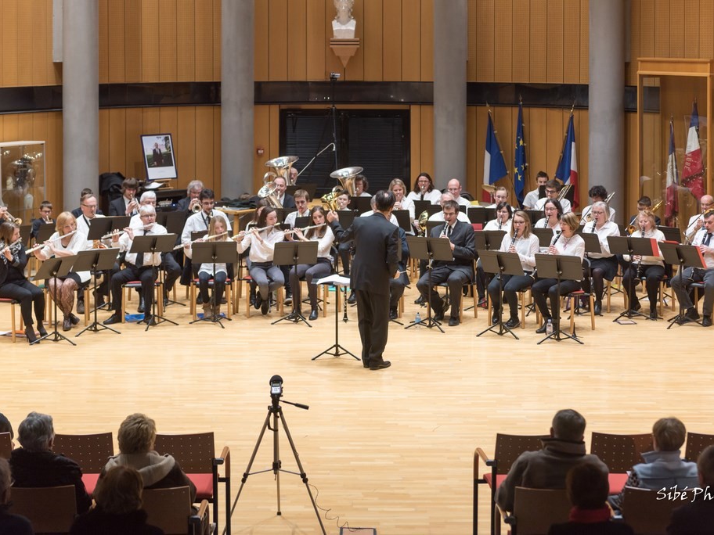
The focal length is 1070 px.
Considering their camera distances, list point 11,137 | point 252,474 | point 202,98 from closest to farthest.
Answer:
point 252,474 → point 11,137 → point 202,98

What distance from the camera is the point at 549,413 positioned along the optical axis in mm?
9024

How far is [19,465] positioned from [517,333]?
25.2 ft

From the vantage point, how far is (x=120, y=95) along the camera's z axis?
60.8 ft

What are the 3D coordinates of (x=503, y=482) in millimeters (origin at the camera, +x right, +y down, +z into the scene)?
(764, 1124, 5610)

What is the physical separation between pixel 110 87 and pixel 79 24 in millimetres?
2108

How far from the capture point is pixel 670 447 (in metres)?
5.35

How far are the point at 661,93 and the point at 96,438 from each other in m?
11.3

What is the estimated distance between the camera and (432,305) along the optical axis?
12.9 meters

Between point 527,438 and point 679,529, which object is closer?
point 679,529

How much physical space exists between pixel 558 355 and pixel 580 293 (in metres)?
1.13

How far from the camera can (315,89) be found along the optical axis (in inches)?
778

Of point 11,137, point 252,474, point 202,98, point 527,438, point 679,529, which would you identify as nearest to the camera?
point 679,529

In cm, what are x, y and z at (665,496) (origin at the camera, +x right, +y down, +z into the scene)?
(150, 111, 522)

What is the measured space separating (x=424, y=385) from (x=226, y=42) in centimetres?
1033

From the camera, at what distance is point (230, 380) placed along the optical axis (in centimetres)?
1014

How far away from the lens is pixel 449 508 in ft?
22.8

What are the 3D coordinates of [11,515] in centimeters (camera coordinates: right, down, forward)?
(-150, 108, 467)

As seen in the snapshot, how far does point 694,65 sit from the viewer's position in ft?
47.1

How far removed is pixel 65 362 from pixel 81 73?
702cm

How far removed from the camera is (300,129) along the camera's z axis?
65.4 ft

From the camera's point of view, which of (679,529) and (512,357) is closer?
(679,529)

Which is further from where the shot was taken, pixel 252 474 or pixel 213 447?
pixel 252 474
